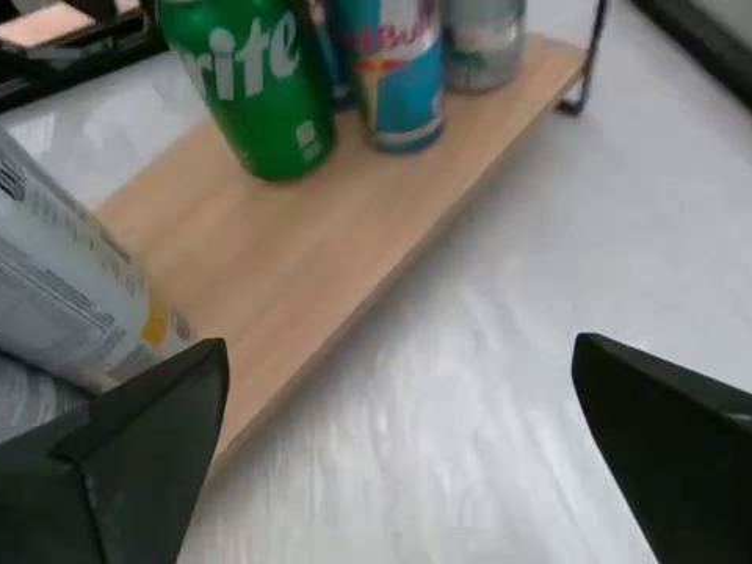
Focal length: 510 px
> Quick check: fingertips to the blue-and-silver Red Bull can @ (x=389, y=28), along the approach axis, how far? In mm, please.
162 mm.
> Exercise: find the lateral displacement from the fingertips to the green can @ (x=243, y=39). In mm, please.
57 mm to the left.
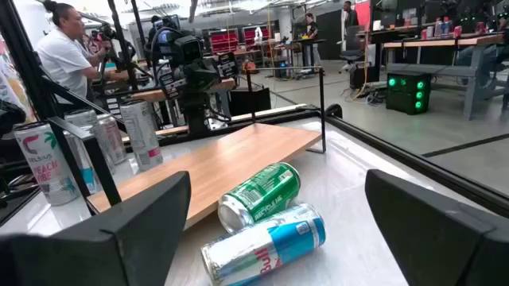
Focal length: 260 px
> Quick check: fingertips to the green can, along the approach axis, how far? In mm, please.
204 mm.
